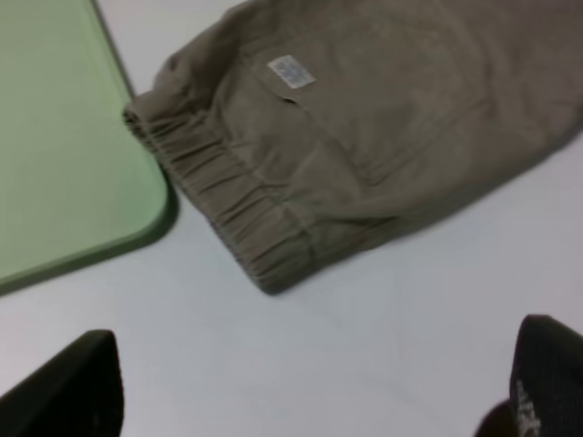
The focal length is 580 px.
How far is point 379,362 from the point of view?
35.4 cm

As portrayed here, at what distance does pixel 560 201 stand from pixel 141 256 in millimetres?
293

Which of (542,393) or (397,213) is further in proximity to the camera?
(397,213)

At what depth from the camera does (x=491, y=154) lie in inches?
16.45

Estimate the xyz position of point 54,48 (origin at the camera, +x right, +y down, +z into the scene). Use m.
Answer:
(-0.191, -0.137, 0.476)

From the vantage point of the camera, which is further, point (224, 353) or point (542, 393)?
point (224, 353)

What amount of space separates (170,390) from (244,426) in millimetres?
48

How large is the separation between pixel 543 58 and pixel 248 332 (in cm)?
30.8

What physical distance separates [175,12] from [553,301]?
0.374m

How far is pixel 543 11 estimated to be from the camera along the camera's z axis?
1.574ft

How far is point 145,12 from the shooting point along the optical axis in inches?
19.93

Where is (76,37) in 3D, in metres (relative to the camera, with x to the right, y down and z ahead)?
(-0.176, -0.149, 0.484)

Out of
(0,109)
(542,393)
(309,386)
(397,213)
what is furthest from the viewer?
(0,109)

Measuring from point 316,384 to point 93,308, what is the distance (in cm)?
14.5

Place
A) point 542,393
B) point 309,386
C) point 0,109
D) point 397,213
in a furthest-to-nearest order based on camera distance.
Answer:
point 0,109
point 397,213
point 309,386
point 542,393

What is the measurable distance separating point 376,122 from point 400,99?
29 mm

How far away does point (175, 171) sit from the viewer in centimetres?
38.9

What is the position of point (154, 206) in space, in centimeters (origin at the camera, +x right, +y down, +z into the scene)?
(-9.3, -0.8, 39.7)

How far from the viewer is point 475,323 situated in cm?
36.9

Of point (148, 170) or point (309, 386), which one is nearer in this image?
point (309, 386)

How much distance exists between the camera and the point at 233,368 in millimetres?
349

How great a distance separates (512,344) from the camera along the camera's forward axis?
0.363 m

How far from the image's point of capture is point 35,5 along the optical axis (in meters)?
0.501
